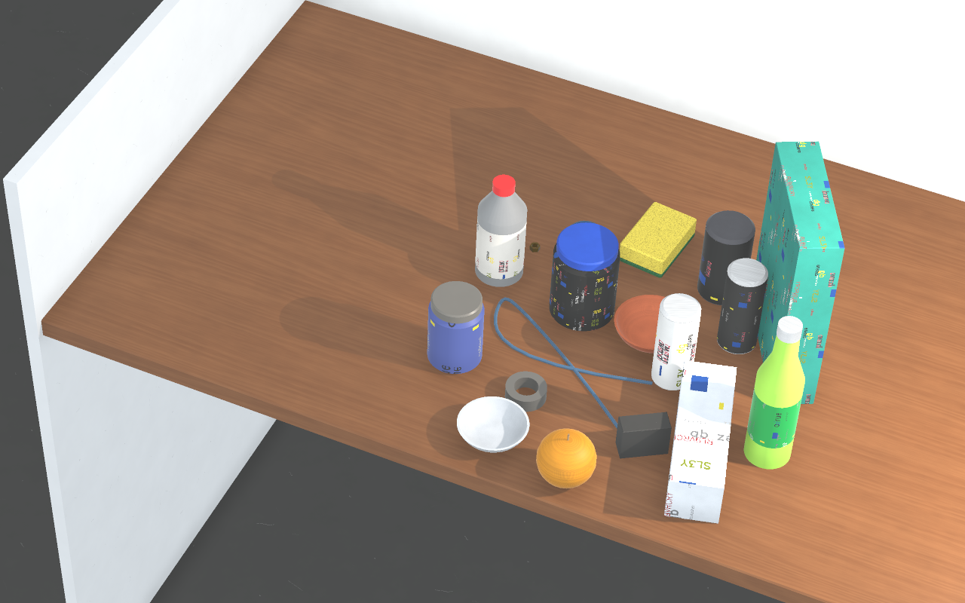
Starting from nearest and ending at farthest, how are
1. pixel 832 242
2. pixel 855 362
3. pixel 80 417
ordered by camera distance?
pixel 832 242 < pixel 855 362 < pixel 80 417

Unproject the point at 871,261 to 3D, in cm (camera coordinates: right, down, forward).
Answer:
(53.9, -5.5, 321.2)

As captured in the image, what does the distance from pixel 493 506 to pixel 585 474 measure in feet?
3.584

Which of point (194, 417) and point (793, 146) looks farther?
point (194, 417)

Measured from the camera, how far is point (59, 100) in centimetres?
465.7

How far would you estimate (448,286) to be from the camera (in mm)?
2992

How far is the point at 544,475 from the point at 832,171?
2.472 feet

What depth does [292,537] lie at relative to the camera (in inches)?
152.83

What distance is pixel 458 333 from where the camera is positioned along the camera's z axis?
2.971 meters

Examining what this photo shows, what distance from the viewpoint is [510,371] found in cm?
303.9

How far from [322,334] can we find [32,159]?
446mm

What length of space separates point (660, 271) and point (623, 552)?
0.854 m

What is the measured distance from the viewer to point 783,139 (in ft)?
11.147

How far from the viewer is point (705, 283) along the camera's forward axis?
3.124 meters

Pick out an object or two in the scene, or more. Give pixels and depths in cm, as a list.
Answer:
- bottle [776,399]: 284.4 cm

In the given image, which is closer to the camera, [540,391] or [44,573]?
[540,391]

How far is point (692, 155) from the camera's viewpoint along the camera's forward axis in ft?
11.014

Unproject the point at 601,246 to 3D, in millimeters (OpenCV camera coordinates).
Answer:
(156, -73, 3030)
